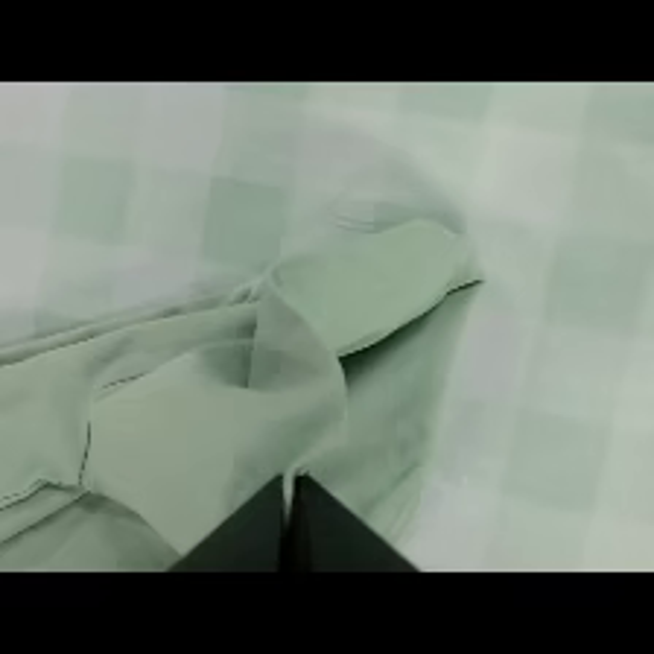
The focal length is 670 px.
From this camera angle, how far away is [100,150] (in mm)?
324

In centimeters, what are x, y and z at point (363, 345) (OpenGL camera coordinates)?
(3.4, 0.7, -28.7)

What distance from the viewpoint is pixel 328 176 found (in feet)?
0.995

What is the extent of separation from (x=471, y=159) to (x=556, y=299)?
7.1 cm

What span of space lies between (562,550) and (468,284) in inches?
4.86

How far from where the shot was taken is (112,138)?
32.2cm

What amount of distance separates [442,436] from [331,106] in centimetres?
15.7

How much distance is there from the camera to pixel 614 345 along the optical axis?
0.285m

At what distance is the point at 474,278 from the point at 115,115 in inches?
7.31

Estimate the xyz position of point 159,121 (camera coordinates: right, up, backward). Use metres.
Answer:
(-0.059, 0.115, -0.318)

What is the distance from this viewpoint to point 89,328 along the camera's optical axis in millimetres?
320

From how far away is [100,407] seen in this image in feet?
1.006

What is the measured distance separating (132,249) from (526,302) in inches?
7.22

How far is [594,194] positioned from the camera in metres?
0.284

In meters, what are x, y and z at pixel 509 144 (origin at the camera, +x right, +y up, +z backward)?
(0.097, 0.095, -0.289)

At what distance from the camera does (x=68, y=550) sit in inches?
12.56

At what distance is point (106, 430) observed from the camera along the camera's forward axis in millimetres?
306

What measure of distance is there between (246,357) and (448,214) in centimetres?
10.9
